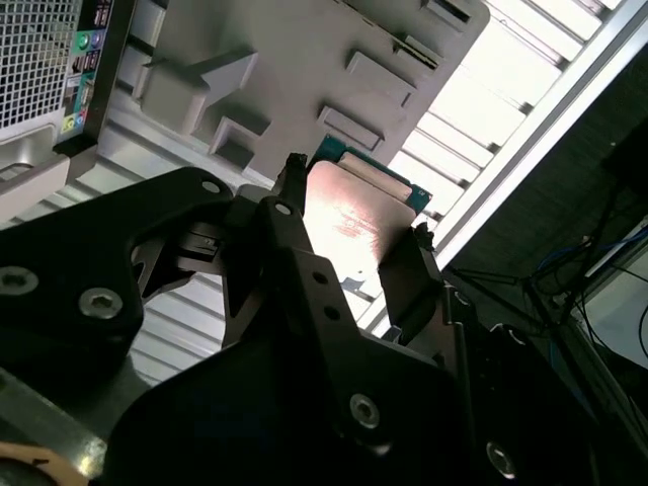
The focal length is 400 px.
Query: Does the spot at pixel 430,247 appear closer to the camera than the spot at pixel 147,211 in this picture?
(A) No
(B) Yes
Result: A
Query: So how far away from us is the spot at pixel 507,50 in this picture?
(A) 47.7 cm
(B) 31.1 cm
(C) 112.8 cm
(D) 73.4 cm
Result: B
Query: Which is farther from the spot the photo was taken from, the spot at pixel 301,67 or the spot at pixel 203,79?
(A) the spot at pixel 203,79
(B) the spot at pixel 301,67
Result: B
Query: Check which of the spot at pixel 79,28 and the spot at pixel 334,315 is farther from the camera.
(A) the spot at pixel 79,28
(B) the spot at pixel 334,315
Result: A
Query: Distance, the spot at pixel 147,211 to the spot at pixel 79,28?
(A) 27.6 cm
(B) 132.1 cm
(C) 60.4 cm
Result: A
